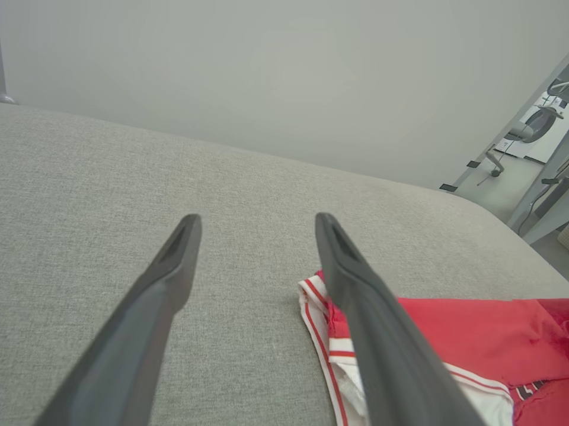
Distance of the garment near (460,331) from camera < 65 cm? Reply YES or NO. -> YES
Need the closer of the point at (378,84) and the point at (504,309) to the camera. -> point at (504,309)
I want to know how far the point at (494,368) is from the camera. Report lengths in centimeters. Digits only. -> 29.0
Is the point at (69,202) less than 10 cm from the camera? Reply YES or NO. -> NO
Need depth of the point at (27,351) from the camera. Report lengths in centimeters. Digits only. -> 15.0
Along the viewing direction, how far away is the point at (84,134) (centimeters)? Digits only. -> 31.9
